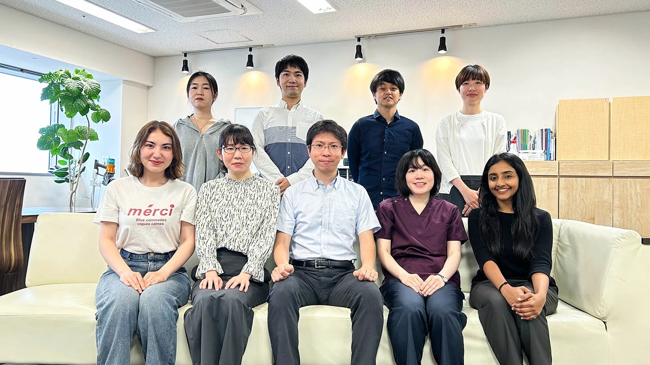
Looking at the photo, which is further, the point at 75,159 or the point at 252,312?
the point at 75,159

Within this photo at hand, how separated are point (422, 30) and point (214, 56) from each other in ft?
9.55

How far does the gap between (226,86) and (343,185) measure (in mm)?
4492

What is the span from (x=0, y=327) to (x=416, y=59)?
4.77 metres

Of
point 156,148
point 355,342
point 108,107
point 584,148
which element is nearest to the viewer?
point 355,342

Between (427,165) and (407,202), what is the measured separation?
209mm

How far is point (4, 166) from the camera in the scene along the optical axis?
553 cm

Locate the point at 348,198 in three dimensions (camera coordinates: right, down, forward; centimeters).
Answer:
(11, 8, 220)

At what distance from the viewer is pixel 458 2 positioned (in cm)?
438

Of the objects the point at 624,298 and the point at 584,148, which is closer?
the point at 624,298

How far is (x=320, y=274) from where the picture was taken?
2057mm

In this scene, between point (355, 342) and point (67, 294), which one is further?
point (67, 294)

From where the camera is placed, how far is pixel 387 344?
182 cm

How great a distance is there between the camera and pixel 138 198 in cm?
209

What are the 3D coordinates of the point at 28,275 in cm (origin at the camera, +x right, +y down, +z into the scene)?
(-154, 48, 231)

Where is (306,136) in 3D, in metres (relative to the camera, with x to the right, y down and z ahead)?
(-0.12, -0.28, 2.74)

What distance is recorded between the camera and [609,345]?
1789 millimetres

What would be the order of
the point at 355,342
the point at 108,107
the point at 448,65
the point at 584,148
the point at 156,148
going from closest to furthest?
the point at 355,342 → the point at 156,148 → the point at 584,148 → the point at 448,65 → the point at 108,107

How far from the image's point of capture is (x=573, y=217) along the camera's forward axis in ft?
14.3

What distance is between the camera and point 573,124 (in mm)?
4422

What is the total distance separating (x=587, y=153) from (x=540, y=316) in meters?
3.20

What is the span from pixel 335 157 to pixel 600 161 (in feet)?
10.9

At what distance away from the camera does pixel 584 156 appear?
4.36 metres
